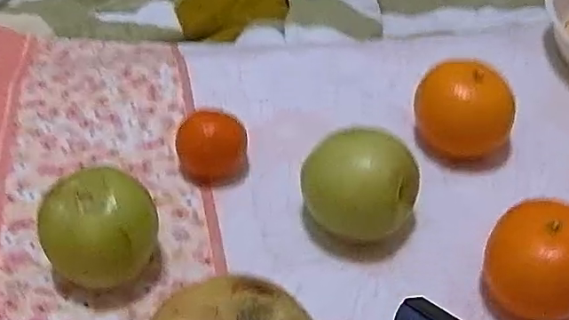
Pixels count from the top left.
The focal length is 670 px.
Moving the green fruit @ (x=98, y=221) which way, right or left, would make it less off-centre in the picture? right
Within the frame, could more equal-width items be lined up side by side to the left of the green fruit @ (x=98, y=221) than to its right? no
